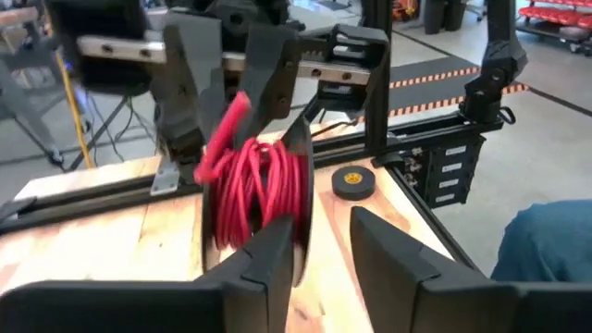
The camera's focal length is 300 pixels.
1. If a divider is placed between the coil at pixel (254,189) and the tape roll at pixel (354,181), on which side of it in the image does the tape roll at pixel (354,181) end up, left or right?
Right.
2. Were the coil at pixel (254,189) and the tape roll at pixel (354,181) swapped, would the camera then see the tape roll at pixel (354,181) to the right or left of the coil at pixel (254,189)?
Left.
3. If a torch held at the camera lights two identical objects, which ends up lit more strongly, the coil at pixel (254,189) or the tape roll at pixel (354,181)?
The coil.
